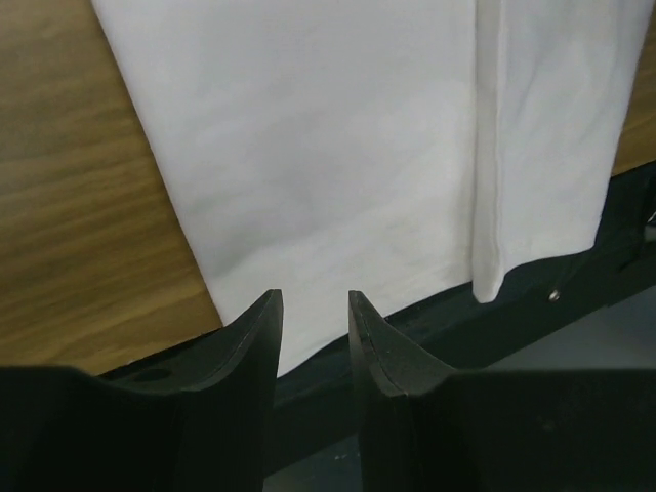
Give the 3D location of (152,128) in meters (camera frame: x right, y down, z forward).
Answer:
(-0.065, -0.045, 0.146)

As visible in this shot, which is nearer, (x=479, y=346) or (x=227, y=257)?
(x=227, y=257)

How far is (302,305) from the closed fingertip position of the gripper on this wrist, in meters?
0.059

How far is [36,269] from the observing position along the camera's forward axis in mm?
154

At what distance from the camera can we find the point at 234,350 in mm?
91

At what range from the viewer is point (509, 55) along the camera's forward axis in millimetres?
188

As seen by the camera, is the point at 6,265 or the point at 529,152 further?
the point at 529,152

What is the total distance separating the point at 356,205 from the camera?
19.4 centimetres

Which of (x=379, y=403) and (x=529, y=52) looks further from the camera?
(x=529, y=52)

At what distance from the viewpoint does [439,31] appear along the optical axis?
0.557ft

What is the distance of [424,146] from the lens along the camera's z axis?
0.634ft

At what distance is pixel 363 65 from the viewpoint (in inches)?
6.47

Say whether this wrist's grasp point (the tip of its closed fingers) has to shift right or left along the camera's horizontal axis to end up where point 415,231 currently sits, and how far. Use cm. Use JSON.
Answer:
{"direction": "right", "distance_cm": 5.2}

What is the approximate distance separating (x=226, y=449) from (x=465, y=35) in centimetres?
18.4

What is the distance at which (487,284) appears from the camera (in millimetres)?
220

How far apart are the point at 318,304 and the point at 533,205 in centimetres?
14.3

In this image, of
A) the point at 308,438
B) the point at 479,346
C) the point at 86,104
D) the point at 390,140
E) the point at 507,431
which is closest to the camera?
the point at 507,431

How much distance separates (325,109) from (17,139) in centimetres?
11.0

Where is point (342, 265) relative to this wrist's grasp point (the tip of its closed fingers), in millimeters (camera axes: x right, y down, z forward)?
(13, -11, 58)

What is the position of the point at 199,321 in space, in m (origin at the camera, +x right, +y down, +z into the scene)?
(-0.063, 0.034, 0.193)

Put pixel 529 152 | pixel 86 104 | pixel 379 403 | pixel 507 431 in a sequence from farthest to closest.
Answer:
1. pixel 529 152
2. pixel 86 104
3. pixel 379 403
4. pixel 507 431

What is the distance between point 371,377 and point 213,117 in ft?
0.390

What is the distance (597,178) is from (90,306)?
0.933 feet

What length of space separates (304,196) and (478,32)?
0.106 metres

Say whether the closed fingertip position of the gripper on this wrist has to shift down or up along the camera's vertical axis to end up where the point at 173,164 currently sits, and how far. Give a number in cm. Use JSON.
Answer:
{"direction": "up", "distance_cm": 5.2}

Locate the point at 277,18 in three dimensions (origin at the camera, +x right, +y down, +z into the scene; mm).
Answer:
(-19, -84, 144)

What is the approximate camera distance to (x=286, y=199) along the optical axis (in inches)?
7.08
